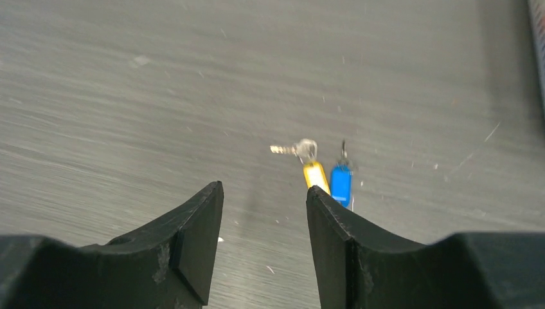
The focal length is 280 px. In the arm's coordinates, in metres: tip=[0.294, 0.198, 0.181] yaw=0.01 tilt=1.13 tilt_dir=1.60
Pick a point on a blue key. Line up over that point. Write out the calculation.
Blue key: at (341, 173)
Spot straight below the gripper: (272, 212)
Gap right in the image ≈ 0.076 m
Gap up in the image ≈ 0.041 m
Image right, in the arm's axes = (cos(yaw), sin(yaw)) = (cos(0.01), sin(0.01)) = (1.000, 0.010)
Image up, in the arm's axes = (-sin(yaw), cos(yaw)) = (-0.010, 1.000)
Move = gap right × image right + gap up × image up = 0.076 × (1.000, 0.010) + 0.041 × (-0.010, 1.000) = (0.076, 0.042) m
Goal = tip + move = (0.294, 0.198) + (0.076, 0.042) = (0.370, 0.240) m
Distance to move = √(0.076² + 0.042²) = 0.087 m
Lined up before moving (within 0.02 m)? 0.087 ≥ 0.02, so no
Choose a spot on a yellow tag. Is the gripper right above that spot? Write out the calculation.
Yellow tag: at (313, 168)
Spot straight below the gripper: (272, 212)
Gap right in the image ≈ 0.045 m
Gap up in the image ≈ 0.047 m
Image right, in the arm's axes = (cos(yaw), sin(yaw)) = (cos(0.01), sin(0.01)) = (1.000, 0.010)
Image up, in the arm's axes = (-sin(yaw), cos(yaw)) = (-0.010, 1.000)
Move = gap right × image right + gap up × image up = 0.045 × (1.000, 0.010) + 0.047 × (-0.010, 1.000) = (0.045, 0.047) m
Goal = tip + move = (0.294, 0.198) + (0.045, 0.047) = (0.339, 0.245) m
Distance to move = √(0.045² + 0.047²) = 0.065 m
Lined up (within 0.02 m)? 0.065 ≥ 0.02, so no
